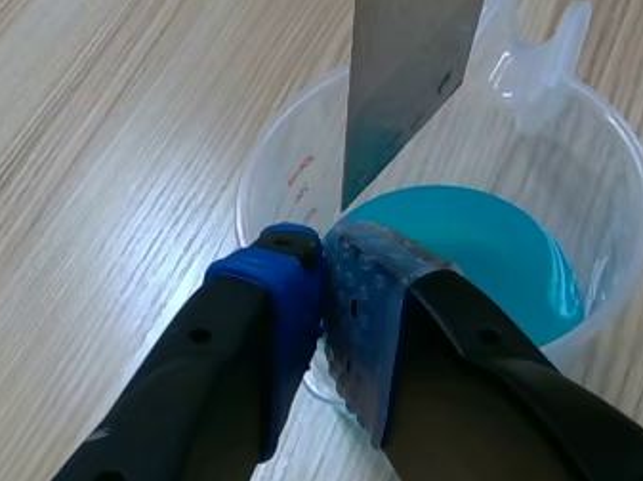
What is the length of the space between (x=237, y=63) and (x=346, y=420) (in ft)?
0.547

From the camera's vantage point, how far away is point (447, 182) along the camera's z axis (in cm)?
24.0

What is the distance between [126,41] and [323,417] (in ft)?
0.670

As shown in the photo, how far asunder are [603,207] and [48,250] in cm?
19.9

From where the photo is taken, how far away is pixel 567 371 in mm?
235

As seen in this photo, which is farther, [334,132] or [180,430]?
[334,132]

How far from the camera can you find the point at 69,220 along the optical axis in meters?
0.291

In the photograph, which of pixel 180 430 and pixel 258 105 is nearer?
pixel 180 430

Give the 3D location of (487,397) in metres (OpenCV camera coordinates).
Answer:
(0.017, 0.016, 0.080)

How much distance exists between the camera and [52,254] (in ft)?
0.927

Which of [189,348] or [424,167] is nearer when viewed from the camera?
[189,348]

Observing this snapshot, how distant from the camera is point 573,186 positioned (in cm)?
20.1

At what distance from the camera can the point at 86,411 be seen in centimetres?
24.7

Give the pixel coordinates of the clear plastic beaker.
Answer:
[275, 161]

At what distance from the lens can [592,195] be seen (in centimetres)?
19.2

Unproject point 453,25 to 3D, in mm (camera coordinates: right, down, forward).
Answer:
(24, -40, 141)

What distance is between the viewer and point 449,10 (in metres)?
0.137

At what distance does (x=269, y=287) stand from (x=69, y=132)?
9.51 inches
